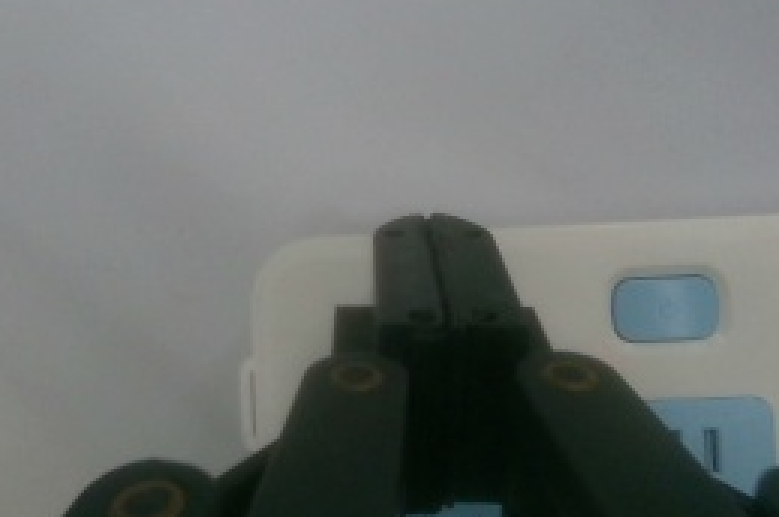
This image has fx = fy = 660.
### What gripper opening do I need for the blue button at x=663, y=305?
1.1 cm

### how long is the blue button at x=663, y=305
1.8 cm

